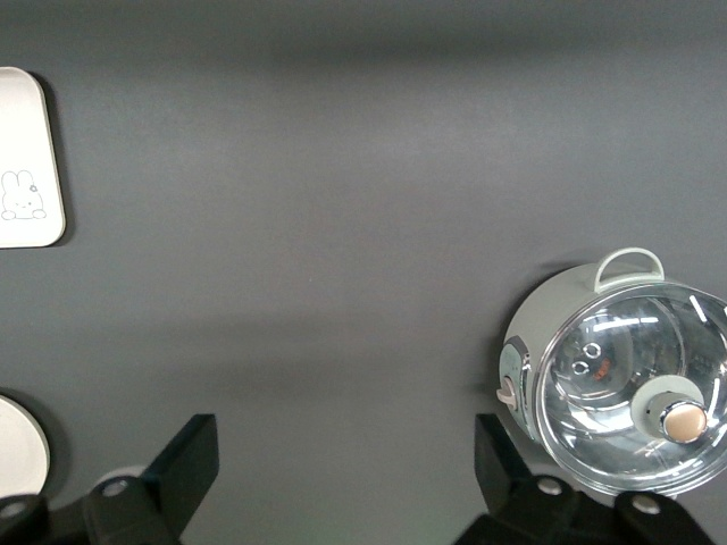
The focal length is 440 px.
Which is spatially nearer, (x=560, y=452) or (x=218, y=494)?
(x=560, y=452)

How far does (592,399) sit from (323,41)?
548mm

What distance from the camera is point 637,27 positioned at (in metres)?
0.519

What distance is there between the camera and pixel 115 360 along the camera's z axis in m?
0.612

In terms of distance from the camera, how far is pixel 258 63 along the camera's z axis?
53.6 centimetres

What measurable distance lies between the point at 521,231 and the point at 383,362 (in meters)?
0.254

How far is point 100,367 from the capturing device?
0.615 m

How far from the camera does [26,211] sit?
22.61 inches

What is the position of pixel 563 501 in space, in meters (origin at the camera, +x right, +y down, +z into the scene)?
(0.045, 0.052, 0.099)

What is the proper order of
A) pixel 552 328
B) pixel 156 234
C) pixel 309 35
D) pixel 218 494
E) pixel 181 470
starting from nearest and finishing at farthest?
pixel 181 470 → pixel 552 328 → pixel 309 35 → pixel 156 234 → pixel 218 494

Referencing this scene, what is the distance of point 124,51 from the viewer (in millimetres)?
537

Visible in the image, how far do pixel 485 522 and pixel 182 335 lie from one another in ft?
1.926

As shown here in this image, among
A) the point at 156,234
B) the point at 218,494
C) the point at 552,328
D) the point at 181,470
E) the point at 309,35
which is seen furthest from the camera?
the point at 218,494

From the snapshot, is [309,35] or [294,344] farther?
[294,344]

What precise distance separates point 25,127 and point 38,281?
200mm

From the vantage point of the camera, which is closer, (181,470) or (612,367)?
(181,470)

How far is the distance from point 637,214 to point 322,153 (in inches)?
16.17

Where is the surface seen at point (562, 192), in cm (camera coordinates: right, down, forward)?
(25.0, -10.4, 55.6)

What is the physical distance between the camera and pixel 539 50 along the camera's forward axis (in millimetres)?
526

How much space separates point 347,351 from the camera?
60.2 cm

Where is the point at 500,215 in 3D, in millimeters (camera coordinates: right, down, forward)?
(172, -76, 564)

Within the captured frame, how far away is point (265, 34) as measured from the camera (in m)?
0.530

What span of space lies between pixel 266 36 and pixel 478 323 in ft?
1.480
